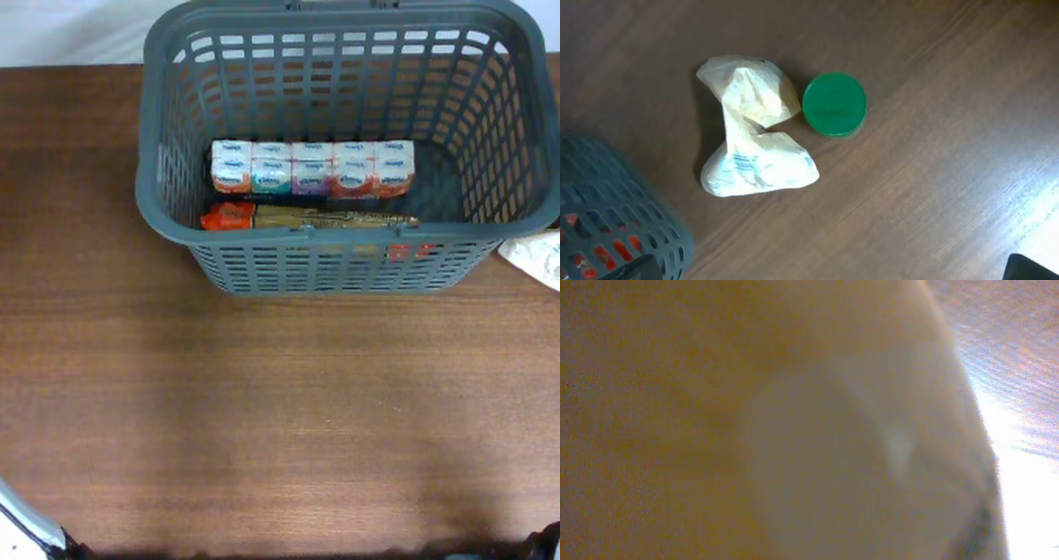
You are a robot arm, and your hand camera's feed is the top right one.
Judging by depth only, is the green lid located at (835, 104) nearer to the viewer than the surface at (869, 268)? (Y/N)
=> Y
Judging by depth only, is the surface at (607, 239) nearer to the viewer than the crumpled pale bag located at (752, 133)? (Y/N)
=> Y
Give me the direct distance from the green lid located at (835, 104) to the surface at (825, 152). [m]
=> 0.10 metres
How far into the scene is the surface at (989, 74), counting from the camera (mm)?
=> 398 millimetres
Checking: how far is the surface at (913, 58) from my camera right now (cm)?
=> 41 centimetres
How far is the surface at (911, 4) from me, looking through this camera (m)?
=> 0.42 metres
